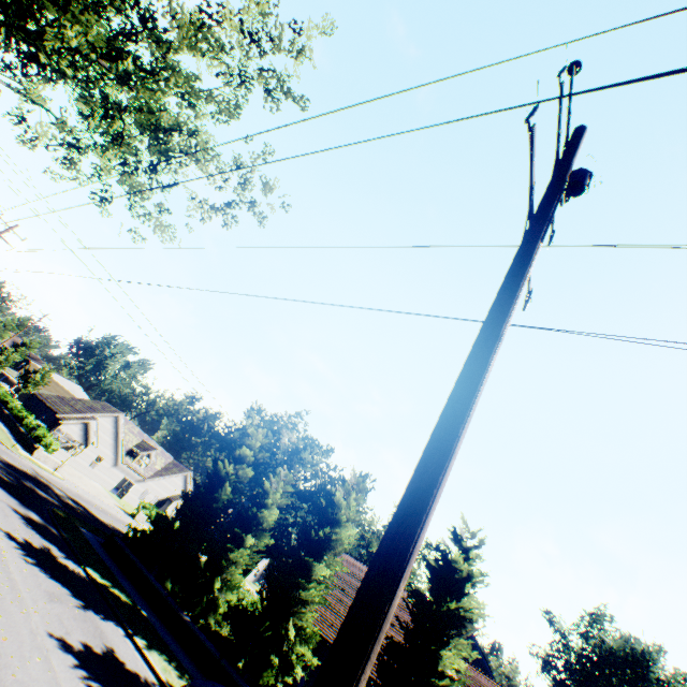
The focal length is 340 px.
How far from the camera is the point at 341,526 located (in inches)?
717

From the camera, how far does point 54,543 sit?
1591cm

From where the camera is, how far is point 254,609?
1501 centimetres

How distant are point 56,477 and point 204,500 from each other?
17.0 metres

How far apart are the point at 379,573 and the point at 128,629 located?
1702cm

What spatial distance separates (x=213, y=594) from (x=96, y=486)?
101 feet

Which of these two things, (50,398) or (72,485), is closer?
(72,485)

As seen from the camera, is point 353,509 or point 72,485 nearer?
point 353,509

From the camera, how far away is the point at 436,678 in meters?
12.7

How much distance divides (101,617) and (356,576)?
1443cm

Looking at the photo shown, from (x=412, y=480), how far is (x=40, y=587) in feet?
52.6

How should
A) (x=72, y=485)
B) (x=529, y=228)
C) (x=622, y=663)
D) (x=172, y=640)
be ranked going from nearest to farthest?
(x=529, y=228)
(x=172, y=640)
(x=72, y=485)
(x=622, y=663)

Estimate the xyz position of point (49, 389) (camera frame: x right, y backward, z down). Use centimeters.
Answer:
(-6410, -7500, 996)

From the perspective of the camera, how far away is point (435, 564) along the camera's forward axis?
15922 mm

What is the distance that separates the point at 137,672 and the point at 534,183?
16.9 metres

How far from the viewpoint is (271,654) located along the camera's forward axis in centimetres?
1467

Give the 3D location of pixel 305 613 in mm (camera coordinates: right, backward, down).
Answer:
(-1777, -16016, 12587)

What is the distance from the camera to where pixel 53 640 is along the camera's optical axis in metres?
9.57

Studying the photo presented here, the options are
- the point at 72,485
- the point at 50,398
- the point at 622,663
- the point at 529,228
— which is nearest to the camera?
the point at 529,228

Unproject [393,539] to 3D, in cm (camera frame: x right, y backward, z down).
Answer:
(28, -193, 110)

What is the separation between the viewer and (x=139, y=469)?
155 feet

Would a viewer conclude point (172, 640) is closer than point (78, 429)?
Yes

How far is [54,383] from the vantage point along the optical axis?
7544 cm
